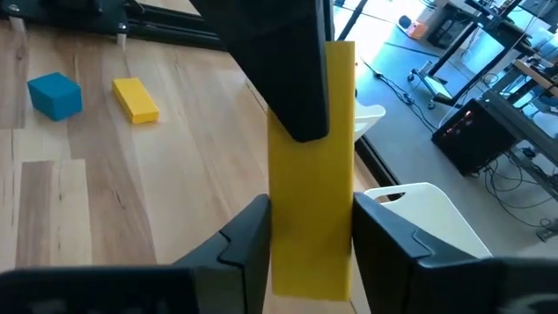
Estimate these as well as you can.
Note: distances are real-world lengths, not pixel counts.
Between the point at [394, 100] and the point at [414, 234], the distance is 10 ft.
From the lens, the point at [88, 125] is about 1 ft away.
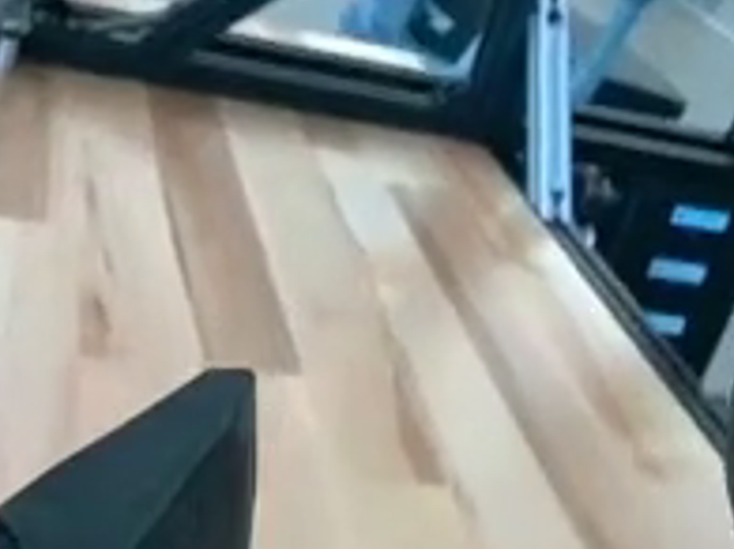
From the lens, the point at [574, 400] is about 2 ft away.
